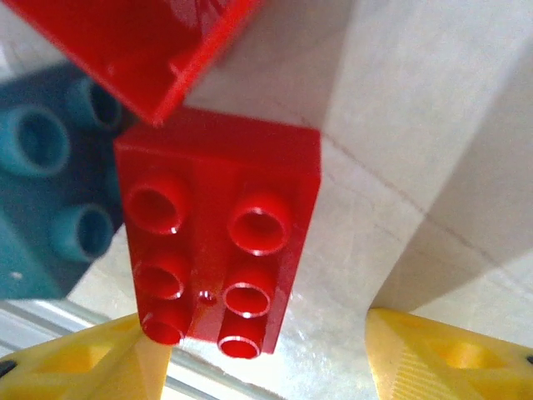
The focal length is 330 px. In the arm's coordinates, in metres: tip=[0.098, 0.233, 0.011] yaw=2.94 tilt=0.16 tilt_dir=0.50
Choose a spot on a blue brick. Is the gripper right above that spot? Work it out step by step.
Blue brick: at (60, 122)
Going straight down, the gripper lands at: (269, 313)
Offset right in the image ≈ -0.029 m
Offset up in the image ≈ 0.063 m
Image right, in the arm's axes = (cos(yaw), sin(yaw)) = (cos(2.94), sin(2.94)) = (-0.980, 0.200)
Image up, in the arm's axes = (-sin(yaw), cos(yaw)) = (-0.200, -0.980)
Move = offset right × image right + offset up × image up = -0.029 × (-0.980, 0.200) + 0.063 × (-0.200, -0.980) = (0.016, -0.068) m
Target = tip + move = (0.098, 0.233) + (0.016, -0.068) = (0.114, 0.165) m
Length of the move = √(0.016² + (-0.068)²) = 0.070 m
Lined up (within 0.02 m)? 0.070 ≥ 0.02, so no
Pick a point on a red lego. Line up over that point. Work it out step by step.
Red lego: at (219, 187)
Going straight down, the gripper lands at: (269, 313)
Offset right in the image ≈ -0.005 m
Offset up in the image ≈ 0.054 m
Image right, in the arm's axes = (cos(yaw), sin(yaw)) = (cos(2.94), sin(2.94)) = (-0.980, 0.200)
Image up, in the arm's axes = (-sin(yaw), cos(yaw)) = (-0.200, -0.980)
Move = offset right × image right + offset up × image up = -0.005 × (-0.980, 0.200) + 0.054 × (-0.200, -0.980) = (-0.006, -0.054) m
Target = tip + move = (0.098, 0.233) + (-0.006, -0.054) = (0.092, 0.179) m
Length of the move = √((-0.006)² + (-0.054)²) = 0.054 m
Already lined up (within 0.02 m)? 0.054 ≥ 0.02, so no
